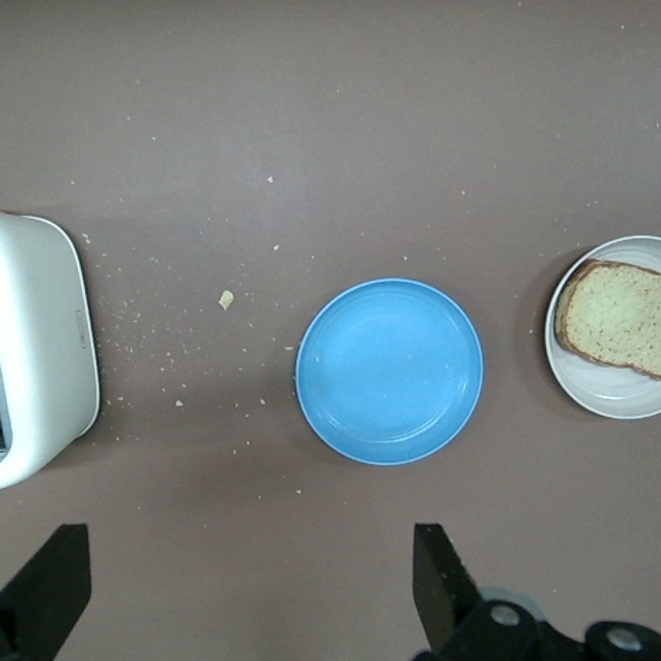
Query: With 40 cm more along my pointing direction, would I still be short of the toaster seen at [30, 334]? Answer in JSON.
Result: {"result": false}
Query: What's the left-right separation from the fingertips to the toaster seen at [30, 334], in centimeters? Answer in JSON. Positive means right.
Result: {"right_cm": -19.1}
